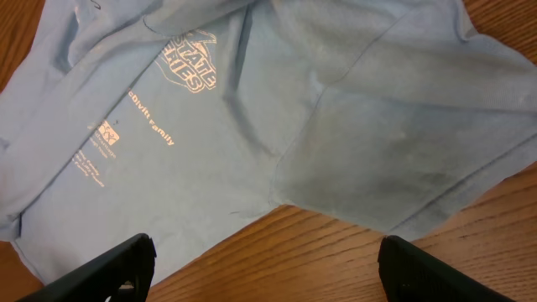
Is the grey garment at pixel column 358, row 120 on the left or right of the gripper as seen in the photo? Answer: right
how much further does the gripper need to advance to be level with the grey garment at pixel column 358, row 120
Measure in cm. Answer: 12.2
